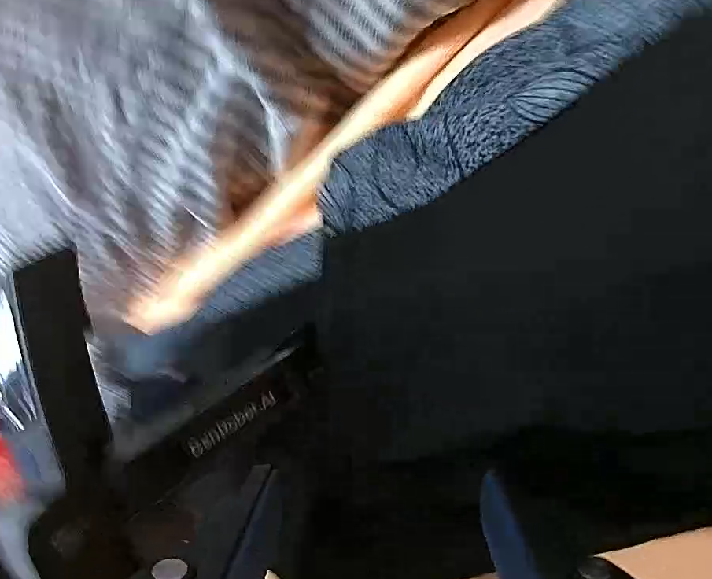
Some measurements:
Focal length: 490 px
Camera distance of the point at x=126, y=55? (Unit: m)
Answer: 0.231 m.
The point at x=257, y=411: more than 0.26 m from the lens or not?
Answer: No.
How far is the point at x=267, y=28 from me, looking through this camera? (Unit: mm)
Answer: 216 mm.
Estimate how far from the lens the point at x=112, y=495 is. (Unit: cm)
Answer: 14.5 cm.
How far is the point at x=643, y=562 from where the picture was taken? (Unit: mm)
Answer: 123 mm.
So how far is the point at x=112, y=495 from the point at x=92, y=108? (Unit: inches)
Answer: 9.2 in.
